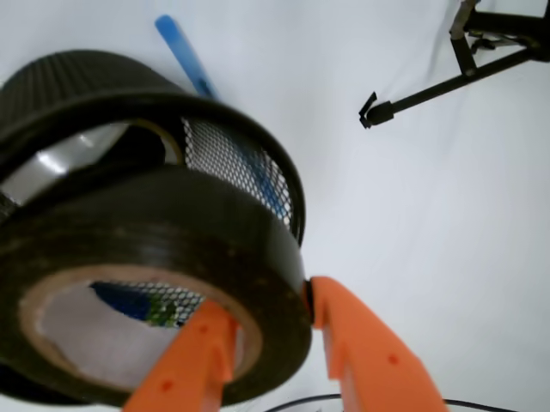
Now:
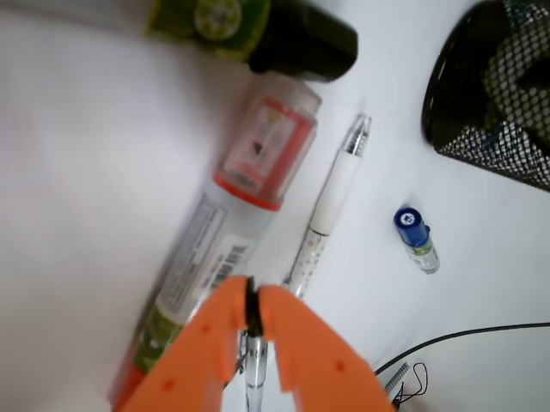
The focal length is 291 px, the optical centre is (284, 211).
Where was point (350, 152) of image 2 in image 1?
out of view
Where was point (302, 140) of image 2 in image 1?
out of view
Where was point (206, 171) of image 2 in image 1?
out of view
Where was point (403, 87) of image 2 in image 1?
out of view
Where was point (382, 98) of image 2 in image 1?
out of view
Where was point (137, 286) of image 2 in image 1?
out of view
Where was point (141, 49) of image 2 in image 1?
out of view
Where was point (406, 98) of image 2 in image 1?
out of view
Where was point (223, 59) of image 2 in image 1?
out of view
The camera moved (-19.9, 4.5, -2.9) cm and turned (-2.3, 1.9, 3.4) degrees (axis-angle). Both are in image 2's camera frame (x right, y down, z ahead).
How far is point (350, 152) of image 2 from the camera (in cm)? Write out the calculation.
Match in image 1: out of view, so can't triangulate
Depth ≈ 12.1 cm
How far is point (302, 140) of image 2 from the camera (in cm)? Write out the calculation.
Match in image 1: out of view, so can't triangulate
Depth ≈ 8.1 cm
